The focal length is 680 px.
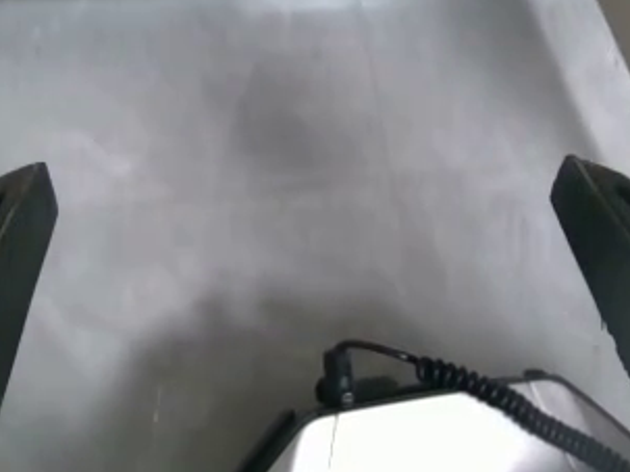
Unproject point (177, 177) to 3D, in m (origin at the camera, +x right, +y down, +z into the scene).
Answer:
(-0.164, -0.070, 0.795)

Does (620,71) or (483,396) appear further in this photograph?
(620,71)

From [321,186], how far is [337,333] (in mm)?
181

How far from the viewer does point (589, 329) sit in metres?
0.920

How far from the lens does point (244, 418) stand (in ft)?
2.580

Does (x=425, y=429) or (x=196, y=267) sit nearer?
(x=425, y=429)

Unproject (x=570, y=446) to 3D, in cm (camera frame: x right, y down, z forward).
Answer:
(20.5, 17.0, 57.3)

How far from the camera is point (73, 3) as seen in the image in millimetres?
777

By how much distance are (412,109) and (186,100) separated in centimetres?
29.4

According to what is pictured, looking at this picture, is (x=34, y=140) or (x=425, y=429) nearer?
(x=425, y=429)

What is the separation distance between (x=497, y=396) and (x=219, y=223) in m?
0.381

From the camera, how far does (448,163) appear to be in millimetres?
896

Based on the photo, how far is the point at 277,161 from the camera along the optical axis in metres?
0.832

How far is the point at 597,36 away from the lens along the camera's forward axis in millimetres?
978

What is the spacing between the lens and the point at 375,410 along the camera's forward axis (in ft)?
1.801

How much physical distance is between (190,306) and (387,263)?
248 mm

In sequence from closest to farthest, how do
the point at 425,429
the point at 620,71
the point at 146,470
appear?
the point at 425,429 → the point at 146,470 → the point at 620,71

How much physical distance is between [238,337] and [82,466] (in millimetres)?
222

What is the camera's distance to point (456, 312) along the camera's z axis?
0.872 meters

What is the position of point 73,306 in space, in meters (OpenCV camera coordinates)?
(-0.274, 0.080, 0.751)

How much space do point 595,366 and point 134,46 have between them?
2.345 ft

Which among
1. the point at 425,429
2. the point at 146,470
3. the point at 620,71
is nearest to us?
the point at 425,429

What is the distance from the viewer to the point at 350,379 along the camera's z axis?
1.916ft
